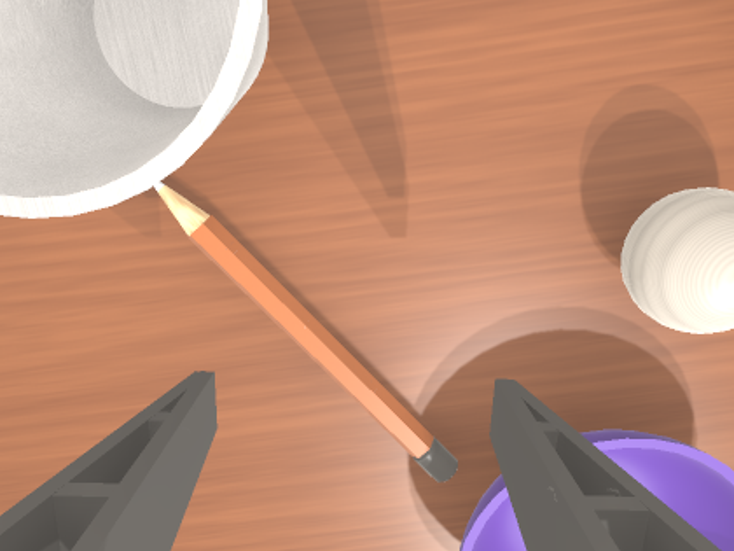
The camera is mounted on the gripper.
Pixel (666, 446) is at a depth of 174mm.
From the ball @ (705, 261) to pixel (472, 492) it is 110mm.
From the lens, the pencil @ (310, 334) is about 185mm away.
